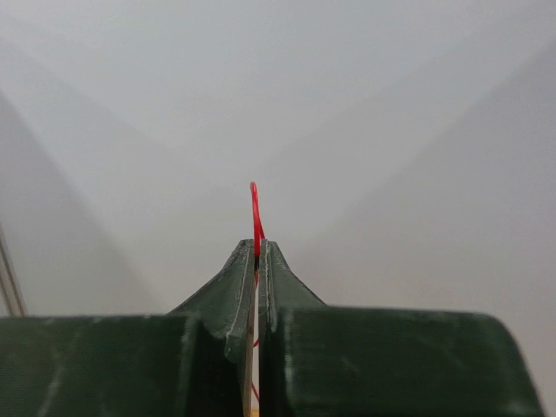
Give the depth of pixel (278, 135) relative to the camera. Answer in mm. about 627 mm
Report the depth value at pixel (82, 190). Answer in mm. about 734 mm
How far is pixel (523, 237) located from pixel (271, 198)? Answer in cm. about 40.9 cm
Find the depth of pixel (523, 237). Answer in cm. about 61.2 cm
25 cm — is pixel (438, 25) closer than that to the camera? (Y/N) N
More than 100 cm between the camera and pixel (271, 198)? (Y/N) N
